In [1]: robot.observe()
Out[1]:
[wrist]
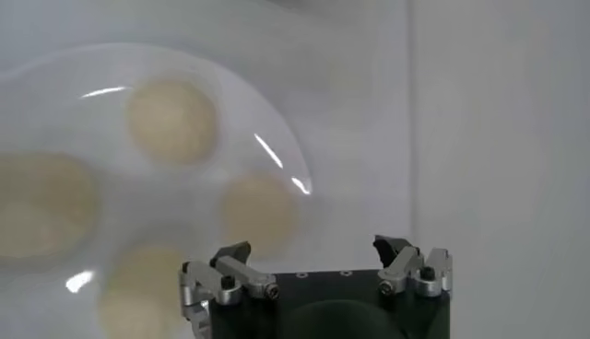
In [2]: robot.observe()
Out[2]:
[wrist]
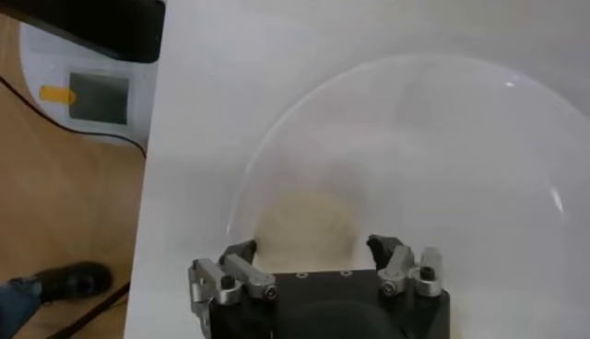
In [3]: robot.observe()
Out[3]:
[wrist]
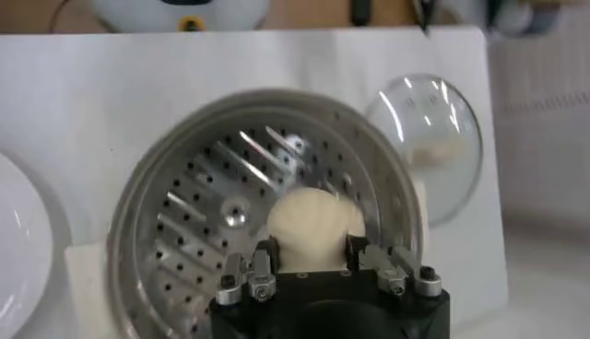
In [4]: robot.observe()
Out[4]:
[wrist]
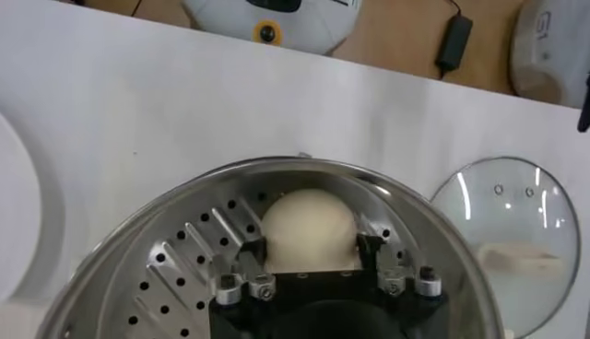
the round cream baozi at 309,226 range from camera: 23 cm
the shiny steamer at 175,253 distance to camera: 24 cm
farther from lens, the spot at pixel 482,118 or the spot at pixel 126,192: the spot at pixel 482,118
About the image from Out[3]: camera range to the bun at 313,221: 23 cm
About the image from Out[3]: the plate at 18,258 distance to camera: 39 cm
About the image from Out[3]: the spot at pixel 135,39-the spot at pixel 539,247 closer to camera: the spot at pixel 135,39
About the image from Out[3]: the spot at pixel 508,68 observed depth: 91 cm
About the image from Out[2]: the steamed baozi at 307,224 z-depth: 23 cm
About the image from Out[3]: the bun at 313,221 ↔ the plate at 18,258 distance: 41 cm
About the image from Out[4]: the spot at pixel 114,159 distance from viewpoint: 36 cm
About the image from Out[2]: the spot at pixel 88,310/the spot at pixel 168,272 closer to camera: the spot at pixel 168,272
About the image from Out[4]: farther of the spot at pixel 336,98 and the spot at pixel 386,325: the spot at pixel 336,98
